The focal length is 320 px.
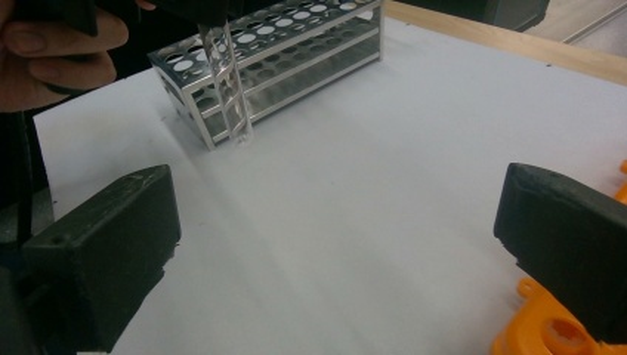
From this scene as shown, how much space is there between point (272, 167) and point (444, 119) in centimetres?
17.2

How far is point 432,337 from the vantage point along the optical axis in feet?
0.595

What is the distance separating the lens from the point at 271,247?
0.238 metres

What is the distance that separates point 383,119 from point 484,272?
17.4 cm

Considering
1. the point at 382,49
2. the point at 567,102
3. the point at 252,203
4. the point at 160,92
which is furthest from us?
the point at 160,92

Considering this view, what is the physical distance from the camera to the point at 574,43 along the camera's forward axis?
1669 millimetres

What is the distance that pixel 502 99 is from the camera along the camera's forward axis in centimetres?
32.0

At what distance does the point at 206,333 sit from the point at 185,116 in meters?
0.221

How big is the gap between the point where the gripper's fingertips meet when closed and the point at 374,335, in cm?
11.6

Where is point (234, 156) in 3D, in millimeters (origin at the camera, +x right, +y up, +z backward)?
(-77, 21, -315)

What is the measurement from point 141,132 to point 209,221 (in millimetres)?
176

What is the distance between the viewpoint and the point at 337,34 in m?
0.365

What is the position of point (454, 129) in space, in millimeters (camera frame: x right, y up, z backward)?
(132, 45, -299)

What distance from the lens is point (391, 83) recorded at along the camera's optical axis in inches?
14.44

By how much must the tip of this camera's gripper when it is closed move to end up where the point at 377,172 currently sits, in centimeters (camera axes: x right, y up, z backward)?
(4.7, 1.1, -16.3)

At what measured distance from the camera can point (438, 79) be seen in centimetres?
36.1

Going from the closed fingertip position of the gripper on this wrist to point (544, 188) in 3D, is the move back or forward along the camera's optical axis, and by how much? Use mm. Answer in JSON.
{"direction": "back", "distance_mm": 42}

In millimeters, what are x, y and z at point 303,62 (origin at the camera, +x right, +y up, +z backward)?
(-9, 121, -339)

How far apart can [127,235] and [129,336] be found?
0.186 metres

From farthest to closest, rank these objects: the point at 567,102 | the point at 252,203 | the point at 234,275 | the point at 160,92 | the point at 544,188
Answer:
the point at 160,92, the point at 567,102, the point at 252,203, the point at 234,275, the point at 544,188

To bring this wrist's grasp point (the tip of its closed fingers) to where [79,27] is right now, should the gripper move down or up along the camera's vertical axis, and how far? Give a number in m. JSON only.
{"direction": "up", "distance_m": 0.082}

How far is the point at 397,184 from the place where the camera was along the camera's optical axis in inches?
10.35

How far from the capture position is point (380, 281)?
0.683 feet

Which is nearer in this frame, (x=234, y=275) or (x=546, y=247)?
(x=546, y=247)

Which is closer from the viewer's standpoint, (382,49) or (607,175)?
(607,175)

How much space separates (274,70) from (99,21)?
17.0 cm

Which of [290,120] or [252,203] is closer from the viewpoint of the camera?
[252,203]
